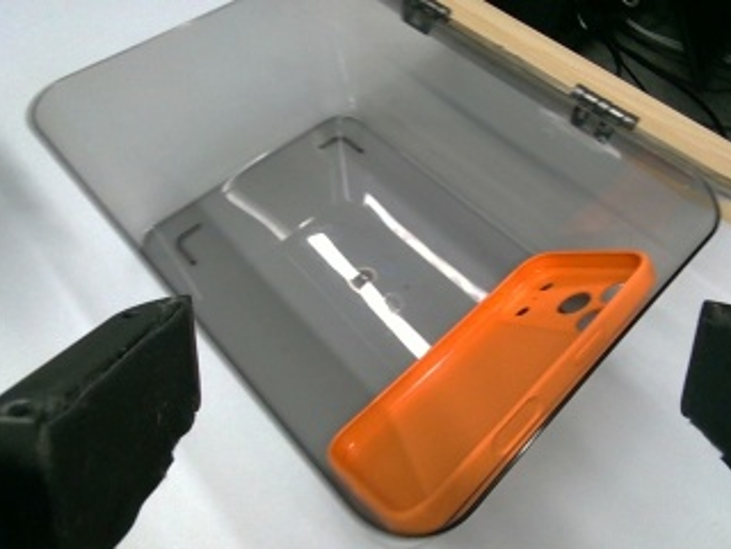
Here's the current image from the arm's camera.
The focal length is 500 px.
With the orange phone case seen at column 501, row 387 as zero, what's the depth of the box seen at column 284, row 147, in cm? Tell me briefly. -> Something like 12.3 cm.
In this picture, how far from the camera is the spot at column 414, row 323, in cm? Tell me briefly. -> 25.8 cm from the camera.
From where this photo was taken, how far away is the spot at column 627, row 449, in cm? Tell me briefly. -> Maybe 22.2 cm.
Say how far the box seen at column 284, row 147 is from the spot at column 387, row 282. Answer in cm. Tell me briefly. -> 12.3 cm
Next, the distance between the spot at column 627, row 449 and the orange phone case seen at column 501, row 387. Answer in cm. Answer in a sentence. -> They're about 7.4 cm apart.
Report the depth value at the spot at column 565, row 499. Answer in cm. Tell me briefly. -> Approximately 21.3 cm.
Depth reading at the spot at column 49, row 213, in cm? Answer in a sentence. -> The camera is 30.7 cm from the spot at column 49, row 213.
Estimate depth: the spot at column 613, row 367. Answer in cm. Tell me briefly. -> Maybe 24.3 cm.
